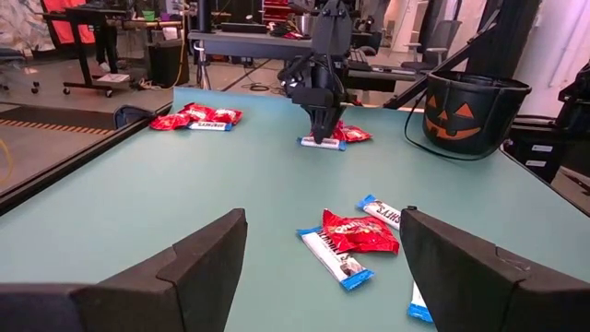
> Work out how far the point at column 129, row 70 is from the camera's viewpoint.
It's about 3.836 meters away.
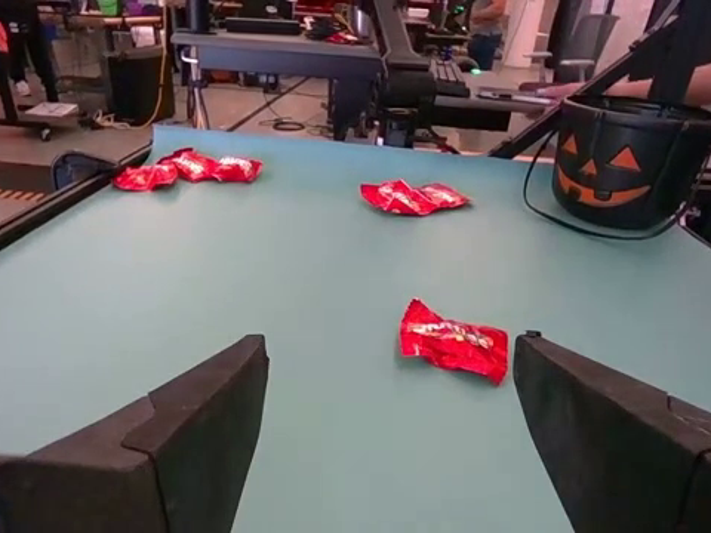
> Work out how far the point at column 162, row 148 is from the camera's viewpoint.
It's about 0.711 meters away.
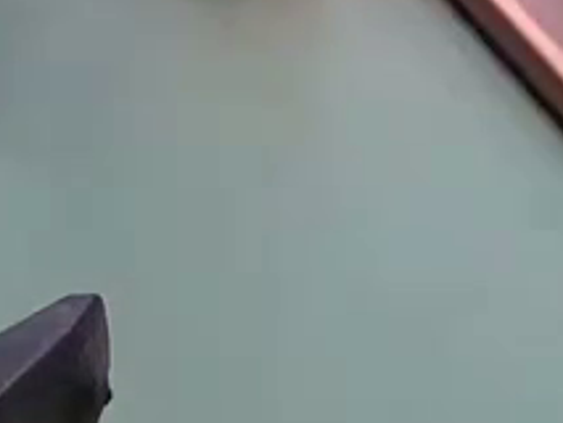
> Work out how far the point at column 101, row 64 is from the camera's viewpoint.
It's about 0.553 meters away.
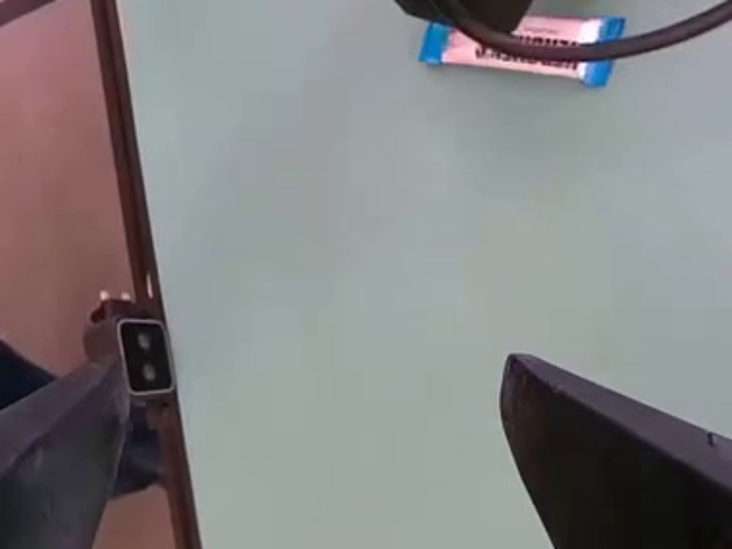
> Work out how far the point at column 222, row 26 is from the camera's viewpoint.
It's about 0.395 meters away.
